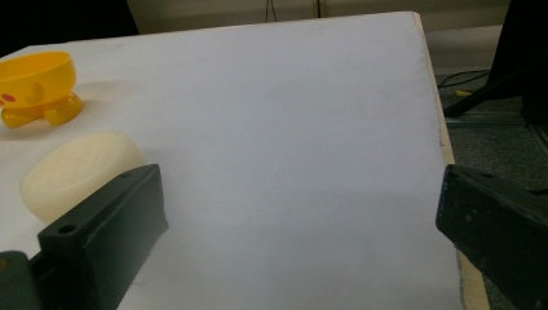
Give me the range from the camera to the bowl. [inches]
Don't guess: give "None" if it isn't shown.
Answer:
10.4 inches
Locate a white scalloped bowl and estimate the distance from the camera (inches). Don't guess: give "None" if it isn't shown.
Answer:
None
